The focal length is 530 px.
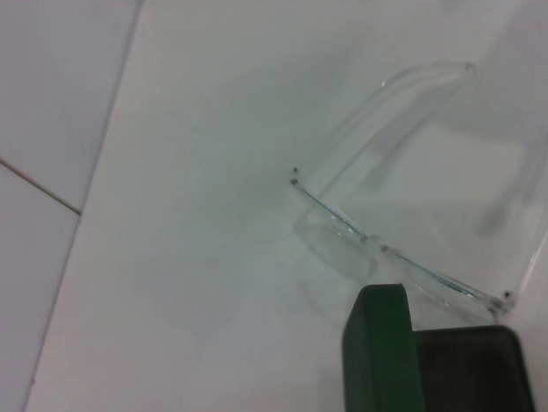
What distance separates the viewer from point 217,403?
0.316 metres

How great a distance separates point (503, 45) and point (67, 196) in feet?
1.140

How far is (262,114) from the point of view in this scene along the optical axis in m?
0.423

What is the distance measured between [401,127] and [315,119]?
0.068 meters

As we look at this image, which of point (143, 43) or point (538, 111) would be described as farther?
point (143, 43)

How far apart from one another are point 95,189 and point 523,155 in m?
0.338

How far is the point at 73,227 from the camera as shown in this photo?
44.6 cm

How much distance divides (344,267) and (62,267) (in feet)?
0.778

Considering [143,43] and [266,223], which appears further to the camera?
[143,43]

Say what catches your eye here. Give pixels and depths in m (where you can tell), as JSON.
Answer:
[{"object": "lens", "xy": [389, 253], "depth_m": 0.313}, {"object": "green lid", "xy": [380, 355]}]

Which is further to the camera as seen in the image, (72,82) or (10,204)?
(72,82)

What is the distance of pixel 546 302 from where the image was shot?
0.861ft

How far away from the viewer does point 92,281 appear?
0.413m

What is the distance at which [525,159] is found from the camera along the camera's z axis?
0.305m

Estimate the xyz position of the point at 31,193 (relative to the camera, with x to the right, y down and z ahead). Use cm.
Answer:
(-18.6, -0.9, 41.1)

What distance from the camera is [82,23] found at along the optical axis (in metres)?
0.498

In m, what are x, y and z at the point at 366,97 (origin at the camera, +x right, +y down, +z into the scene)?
(0.066, -0.078, 0.383)

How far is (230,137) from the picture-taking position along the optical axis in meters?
0.426
